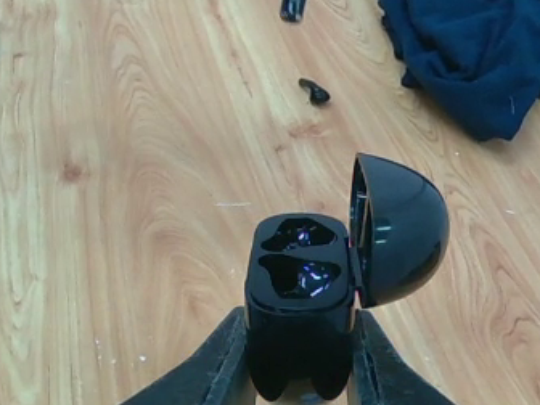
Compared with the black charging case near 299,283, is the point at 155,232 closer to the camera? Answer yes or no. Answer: No.
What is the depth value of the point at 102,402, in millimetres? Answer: 313
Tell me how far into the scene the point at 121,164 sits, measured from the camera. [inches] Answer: 16.8
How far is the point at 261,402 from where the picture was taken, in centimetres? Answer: 32.1
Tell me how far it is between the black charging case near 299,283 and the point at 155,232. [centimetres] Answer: 28.6
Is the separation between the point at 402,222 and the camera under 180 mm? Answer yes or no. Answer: Yes.
